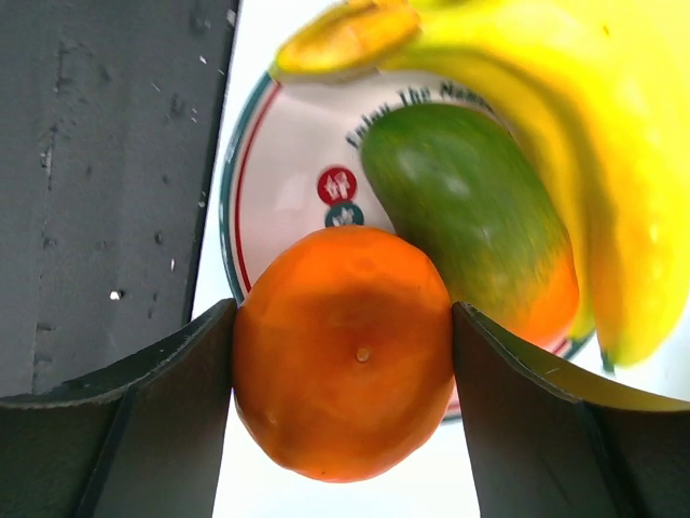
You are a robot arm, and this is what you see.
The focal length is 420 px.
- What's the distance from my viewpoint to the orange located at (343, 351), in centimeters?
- 12.0cm
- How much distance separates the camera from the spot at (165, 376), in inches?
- 3.4in
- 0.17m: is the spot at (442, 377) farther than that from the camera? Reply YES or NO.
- NO
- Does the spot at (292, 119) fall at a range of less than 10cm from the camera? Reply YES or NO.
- NO
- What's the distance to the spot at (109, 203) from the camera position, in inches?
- 7.1in
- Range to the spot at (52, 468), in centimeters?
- 5.7cm
